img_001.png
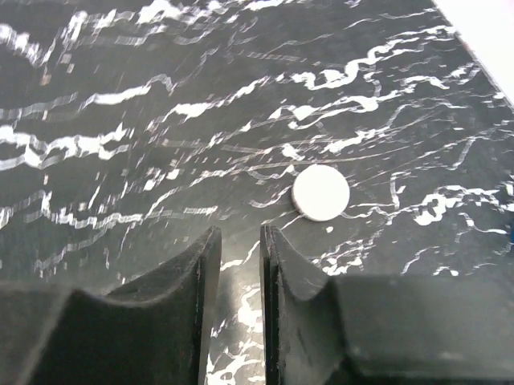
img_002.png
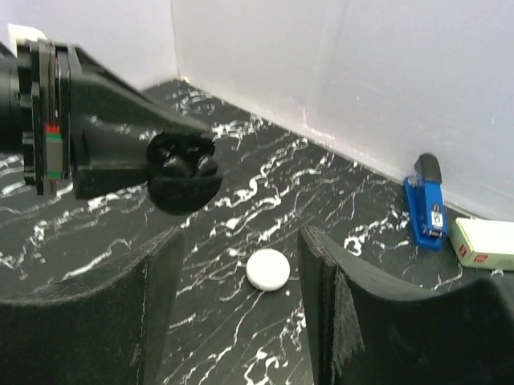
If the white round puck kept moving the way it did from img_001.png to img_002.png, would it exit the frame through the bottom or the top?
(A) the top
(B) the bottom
B

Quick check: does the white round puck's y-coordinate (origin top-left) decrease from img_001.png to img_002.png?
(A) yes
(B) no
B

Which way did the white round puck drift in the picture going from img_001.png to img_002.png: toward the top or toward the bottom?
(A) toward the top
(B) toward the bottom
B

